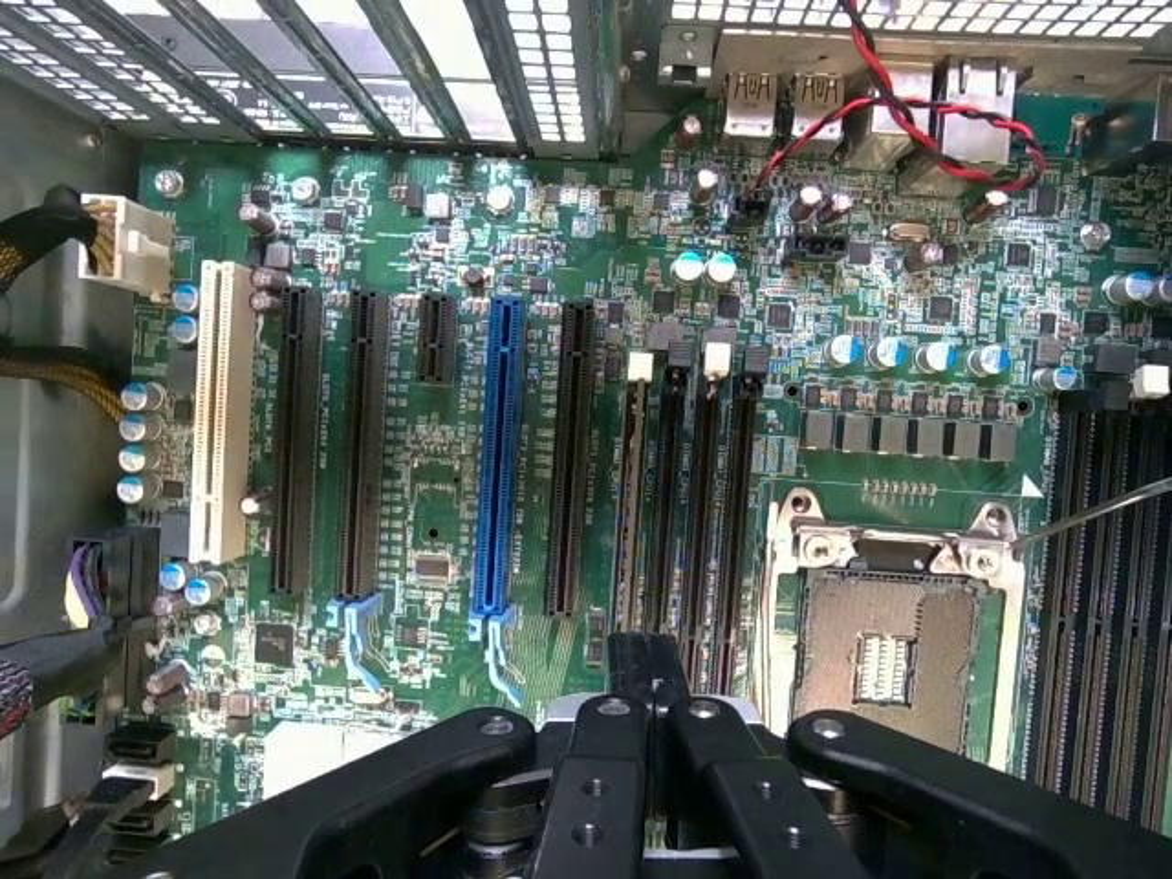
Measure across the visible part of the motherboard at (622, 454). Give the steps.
Actual size ≈ 27.6 cm
Edges: (119, 490), (1060, 424)
Apparent size = sqrt((1060 - 119)^2 + (490 - 424)^2) = 943 px
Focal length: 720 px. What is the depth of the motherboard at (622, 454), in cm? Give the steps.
Distance = focal length * actual size / apparent size = 720 * 27.6 / 943 = 21.1 cm
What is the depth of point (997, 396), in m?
0.207
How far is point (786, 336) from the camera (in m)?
0.210
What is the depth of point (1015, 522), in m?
0.208
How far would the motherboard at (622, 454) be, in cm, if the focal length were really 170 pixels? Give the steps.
Distance = focal length * actual size / apparent size = 170 * 27.6 / 943 = 5.0 cm
